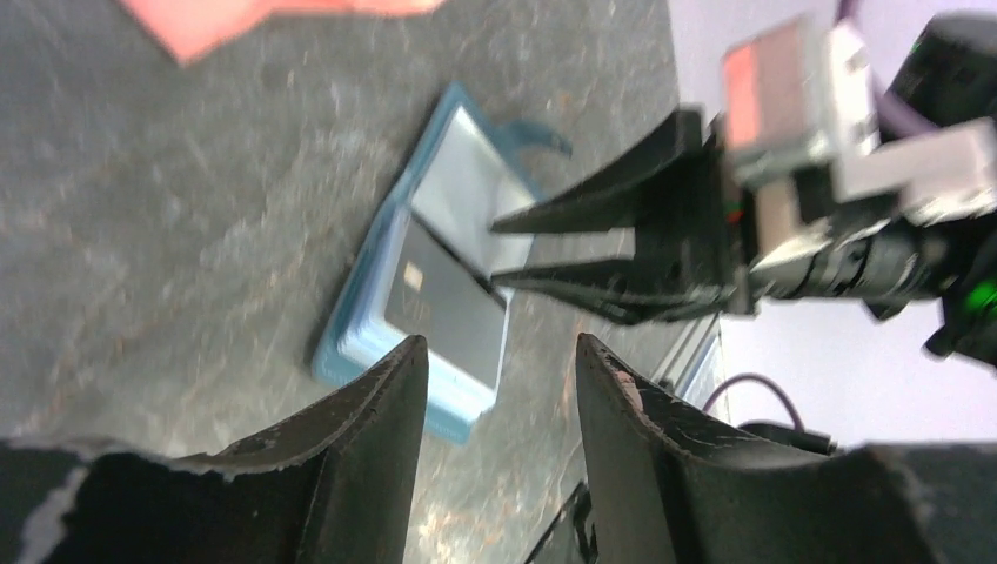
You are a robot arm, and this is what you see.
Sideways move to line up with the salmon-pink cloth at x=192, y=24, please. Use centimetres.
Around 9.8cm left.

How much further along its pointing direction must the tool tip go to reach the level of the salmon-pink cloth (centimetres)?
About 8.6cm.

